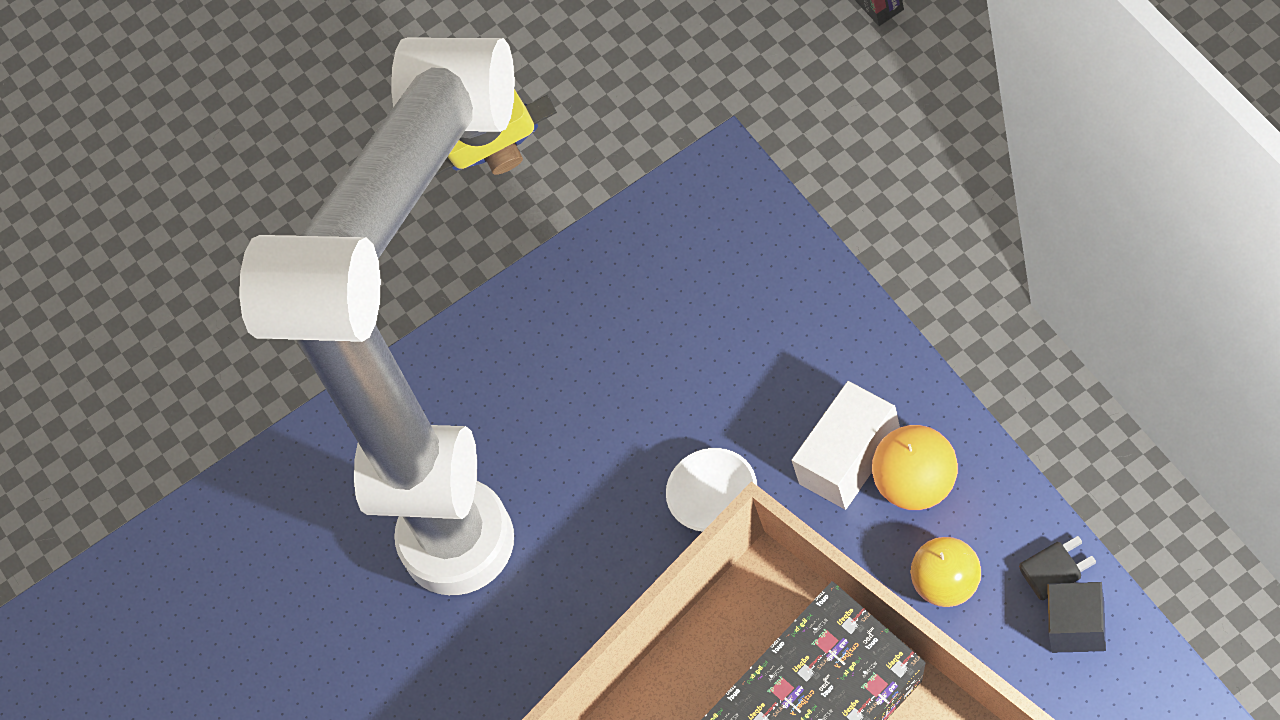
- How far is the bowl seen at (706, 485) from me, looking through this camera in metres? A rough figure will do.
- roughly 2.6m
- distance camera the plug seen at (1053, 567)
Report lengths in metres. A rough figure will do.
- roughly 2.5m
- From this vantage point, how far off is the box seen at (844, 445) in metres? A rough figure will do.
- roughly 2.5m
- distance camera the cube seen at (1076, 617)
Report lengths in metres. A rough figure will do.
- roughly 2.4m
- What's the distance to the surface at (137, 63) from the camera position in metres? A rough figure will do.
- roughly 3.9m
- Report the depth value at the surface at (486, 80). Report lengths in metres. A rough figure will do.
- roughly 2.4m
